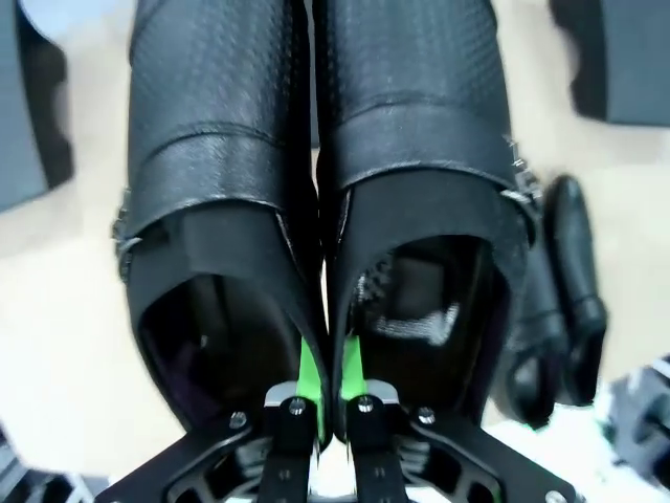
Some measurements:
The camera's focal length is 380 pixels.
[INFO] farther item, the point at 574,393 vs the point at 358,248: point at 574,393
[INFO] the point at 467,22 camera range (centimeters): 11
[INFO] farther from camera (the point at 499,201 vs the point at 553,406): point at 553,406
